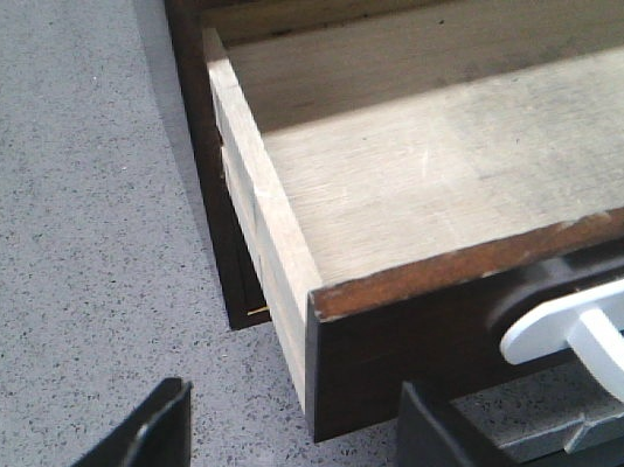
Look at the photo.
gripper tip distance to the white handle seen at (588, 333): 9 cm
